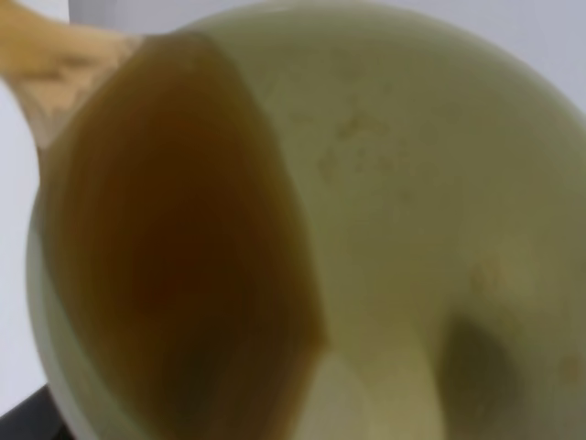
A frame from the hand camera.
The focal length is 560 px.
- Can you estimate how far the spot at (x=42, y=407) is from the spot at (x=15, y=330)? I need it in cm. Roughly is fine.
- 20 cm
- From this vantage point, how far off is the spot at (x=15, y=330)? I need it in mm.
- 253 mm
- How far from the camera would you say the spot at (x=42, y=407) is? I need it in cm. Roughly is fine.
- 8 cm
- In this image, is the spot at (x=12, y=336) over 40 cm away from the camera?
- no
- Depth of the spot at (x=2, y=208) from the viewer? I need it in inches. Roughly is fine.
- 9 in
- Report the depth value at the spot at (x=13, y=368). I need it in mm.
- 258 mm
